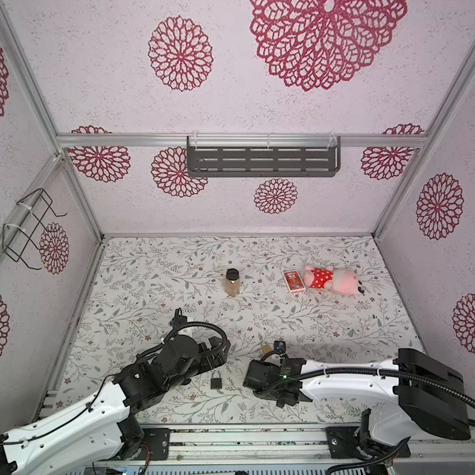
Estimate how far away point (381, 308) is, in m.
1.015
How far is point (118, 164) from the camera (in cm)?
102.9
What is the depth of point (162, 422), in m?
0.788
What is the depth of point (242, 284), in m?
1.074
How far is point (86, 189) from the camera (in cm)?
109.8
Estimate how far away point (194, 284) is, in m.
1.077
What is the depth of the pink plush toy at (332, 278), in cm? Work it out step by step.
Edge pixels: (304, 273), (359, 283)
Actual size: about 18.7 cm
Apparent size = sqrt((359 - 304)^2 + (283 - 273)^2) = 56 px
Focal length: about 290 px
Depth = focal length * actual size / apparent size = 290 * 18.7 / 56 = 96.8 cm
